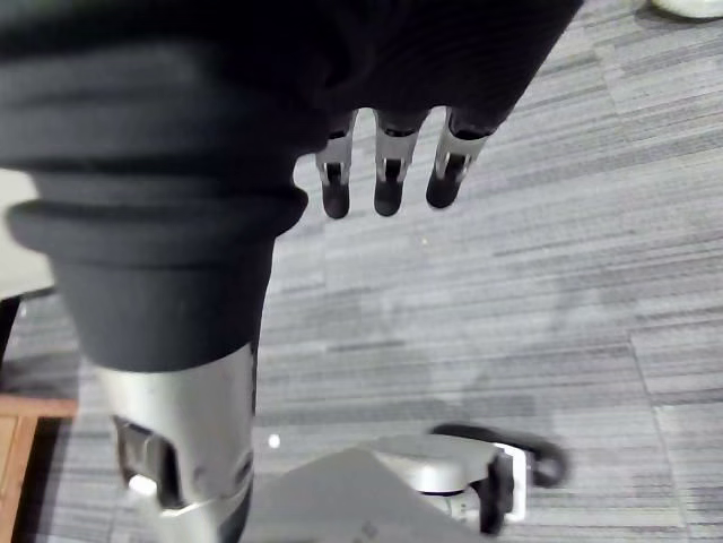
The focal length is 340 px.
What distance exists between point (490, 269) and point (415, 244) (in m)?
0.149

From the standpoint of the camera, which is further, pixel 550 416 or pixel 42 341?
pixel 42 341

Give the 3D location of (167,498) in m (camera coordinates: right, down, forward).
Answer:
(-0.041, 0.048, 0.076)

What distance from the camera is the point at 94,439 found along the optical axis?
75.2cm

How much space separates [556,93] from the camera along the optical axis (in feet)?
2.175

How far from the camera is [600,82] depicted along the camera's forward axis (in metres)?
0.635

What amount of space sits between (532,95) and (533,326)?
0.467m

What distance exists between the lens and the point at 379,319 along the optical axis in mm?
651

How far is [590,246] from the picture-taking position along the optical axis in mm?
559

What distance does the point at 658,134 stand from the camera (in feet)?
1.871

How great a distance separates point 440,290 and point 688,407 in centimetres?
37.4

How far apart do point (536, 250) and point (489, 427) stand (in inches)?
11.94

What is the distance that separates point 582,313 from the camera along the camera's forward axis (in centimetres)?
53.3

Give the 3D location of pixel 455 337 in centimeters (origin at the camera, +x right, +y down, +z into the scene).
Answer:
(17.8, 9.1, 58.9)

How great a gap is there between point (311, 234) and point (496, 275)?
0.405 m

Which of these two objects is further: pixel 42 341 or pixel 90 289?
pixel 42 341

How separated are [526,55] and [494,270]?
569 millimetres

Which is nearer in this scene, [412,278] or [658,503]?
[658,503]

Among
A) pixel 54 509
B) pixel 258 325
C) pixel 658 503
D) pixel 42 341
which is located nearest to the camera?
pixel 258 325

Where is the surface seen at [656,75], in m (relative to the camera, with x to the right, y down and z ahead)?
(0.545, -0.375, 0.599)

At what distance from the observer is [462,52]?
0.226 ft

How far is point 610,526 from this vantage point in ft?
1.449

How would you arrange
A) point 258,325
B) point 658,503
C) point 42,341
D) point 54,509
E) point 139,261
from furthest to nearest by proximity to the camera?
point 42,341 → point 54,509 → point 658,503 → point 258,325 → point 139,261
